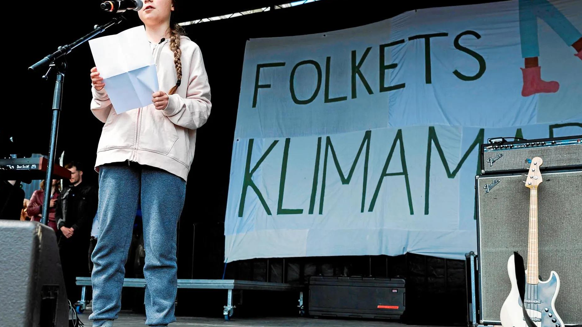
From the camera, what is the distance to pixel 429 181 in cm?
409

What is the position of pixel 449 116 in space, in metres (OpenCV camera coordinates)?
(1.29, -0.39, 4.16)

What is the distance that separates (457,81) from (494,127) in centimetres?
50

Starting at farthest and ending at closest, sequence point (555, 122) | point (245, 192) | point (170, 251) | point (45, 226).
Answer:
point (245, 192) > point (555, 122) > point (170, 251) > point (45, 226)

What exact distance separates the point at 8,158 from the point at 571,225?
9.00ft

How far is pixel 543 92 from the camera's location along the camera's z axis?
3903mm

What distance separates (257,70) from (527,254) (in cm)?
326

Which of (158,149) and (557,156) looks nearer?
(158,149)

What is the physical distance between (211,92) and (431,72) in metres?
2.40

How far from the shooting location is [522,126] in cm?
393

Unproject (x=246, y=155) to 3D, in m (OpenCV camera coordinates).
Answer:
(-0.43, -0.07, 4.83)

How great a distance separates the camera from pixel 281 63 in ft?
16.2

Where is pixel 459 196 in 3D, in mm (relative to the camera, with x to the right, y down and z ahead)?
(1313, 256, 3956)

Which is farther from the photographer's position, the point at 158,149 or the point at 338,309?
the point at 338,309

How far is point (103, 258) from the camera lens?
4.97ft

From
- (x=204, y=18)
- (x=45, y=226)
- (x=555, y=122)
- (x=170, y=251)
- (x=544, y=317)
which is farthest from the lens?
(x=204, y=18)

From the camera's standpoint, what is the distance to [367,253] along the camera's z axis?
4.15 meters

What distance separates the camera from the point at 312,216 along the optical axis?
442 centimetres

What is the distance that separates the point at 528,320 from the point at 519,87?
7.63 feet

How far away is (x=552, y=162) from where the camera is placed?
2494mm

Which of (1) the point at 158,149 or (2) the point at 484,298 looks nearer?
(1) the point at 158,149

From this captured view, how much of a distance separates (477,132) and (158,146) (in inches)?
123

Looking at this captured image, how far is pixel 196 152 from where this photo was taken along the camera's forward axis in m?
5.54
